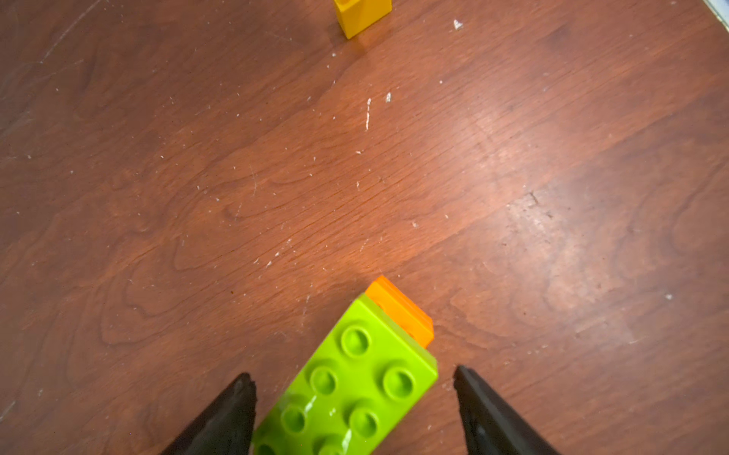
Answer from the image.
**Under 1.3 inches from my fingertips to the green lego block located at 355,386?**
Yes.

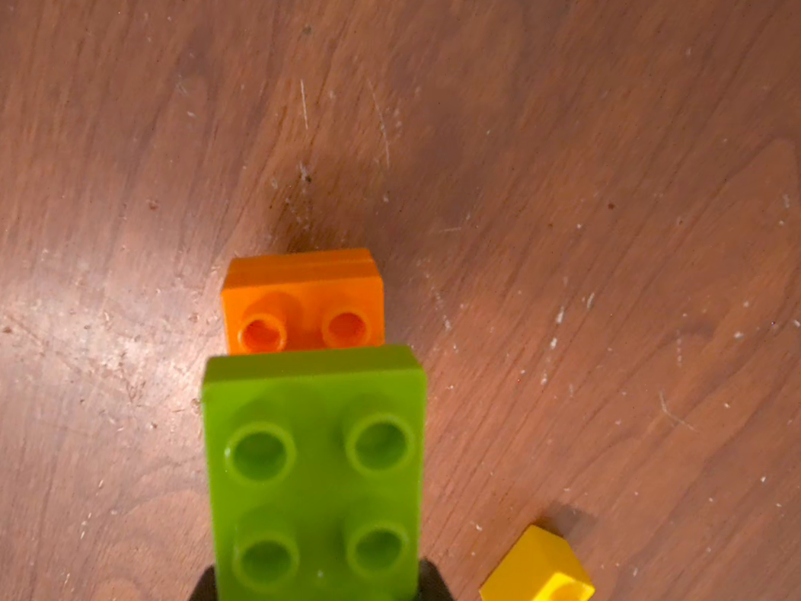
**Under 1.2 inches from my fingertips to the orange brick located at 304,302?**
No.

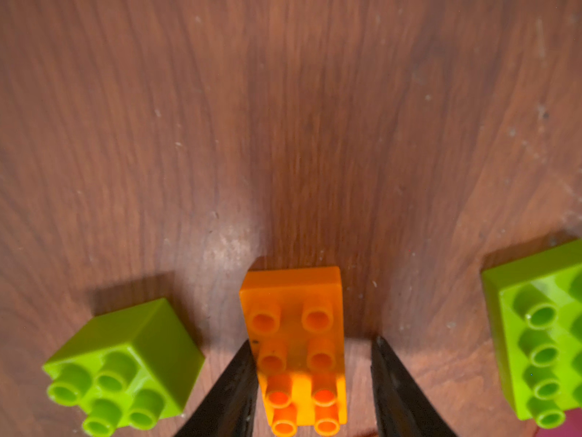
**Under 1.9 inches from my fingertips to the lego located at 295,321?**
Yes.

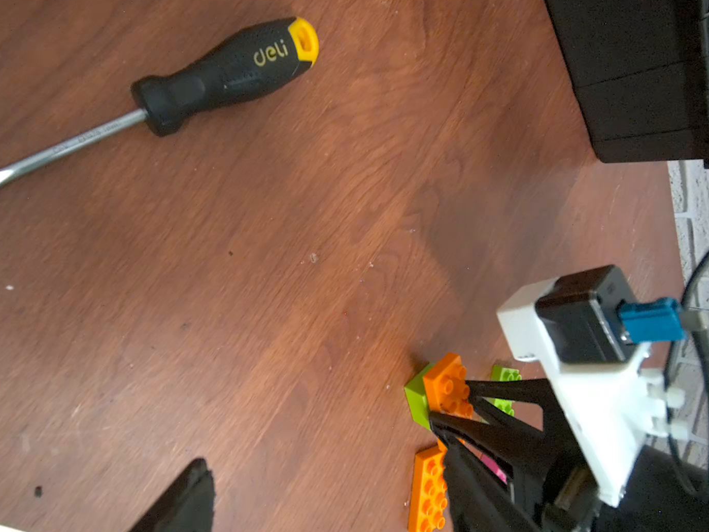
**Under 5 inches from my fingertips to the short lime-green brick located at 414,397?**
No.

